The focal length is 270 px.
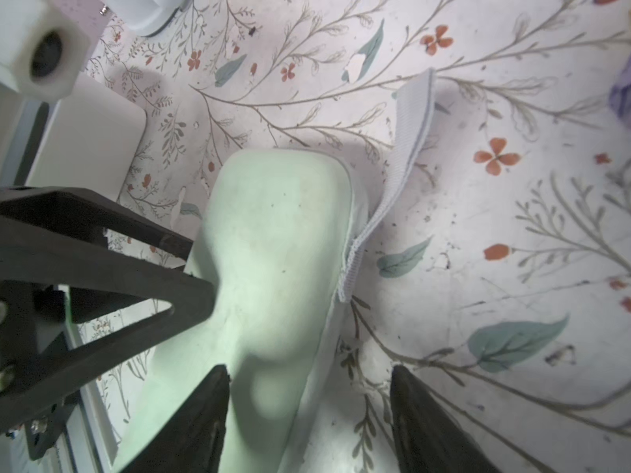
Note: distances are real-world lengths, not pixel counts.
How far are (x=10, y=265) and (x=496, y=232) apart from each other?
6.07 inches

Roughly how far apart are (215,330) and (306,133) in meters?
0.110

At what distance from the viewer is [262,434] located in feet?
0.318

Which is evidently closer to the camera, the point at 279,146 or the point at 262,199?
the point at 262,199

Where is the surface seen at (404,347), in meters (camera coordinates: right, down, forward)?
(0.037, 0.043, 0.113)

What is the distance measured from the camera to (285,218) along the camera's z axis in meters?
0.106

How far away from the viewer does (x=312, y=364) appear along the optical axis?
4.01 inches

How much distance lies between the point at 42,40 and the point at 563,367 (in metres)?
0.201

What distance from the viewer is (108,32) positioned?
327 millimetres

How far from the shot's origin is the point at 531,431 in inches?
3.59

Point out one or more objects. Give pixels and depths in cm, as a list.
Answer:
- mint green sleeve (273, 245): 10.7 cm

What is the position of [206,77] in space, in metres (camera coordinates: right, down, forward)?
(-0.090, -0.121, 0.212)

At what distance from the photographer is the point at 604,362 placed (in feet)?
0.283

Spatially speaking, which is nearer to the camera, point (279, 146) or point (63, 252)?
point (63, 252)

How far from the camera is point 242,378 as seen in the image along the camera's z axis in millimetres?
101

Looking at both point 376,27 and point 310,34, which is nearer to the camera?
point 376,27

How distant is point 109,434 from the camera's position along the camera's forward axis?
0.636 feet

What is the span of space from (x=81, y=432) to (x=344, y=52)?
326 mm
